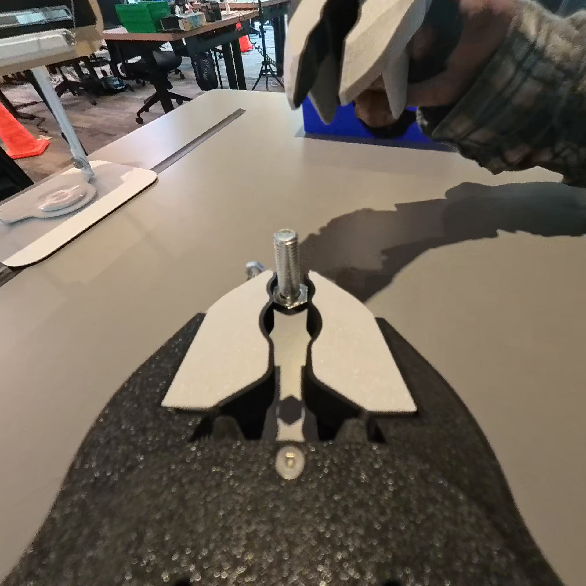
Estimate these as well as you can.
Operator: Is it the spot at (255,92) or the spot at (437,67) that's closer to the camera?
Robot: spot at (437,67)
Operator: Is it the spot at (426,105) or the spot at (37,172) that's closer to the camera?
Robot: spot at (426,105)
Operator: Is it the spot at (114,107) or the spot at (364,520) that's closer to the camera?
Robot: spot at (364,520)
Operator: Range to the spot at (139,316), in inches? Number only.
Robot: 9.1
Operator: Give the 3D distance separating the spot at (364,520) and the spot at (437,67). I need it in inches. Number only.
Robot: 9.3
Operator: The spot at (139,316) to the spot at (114,107), how far, in inches? Number only.
Robot: 155.1
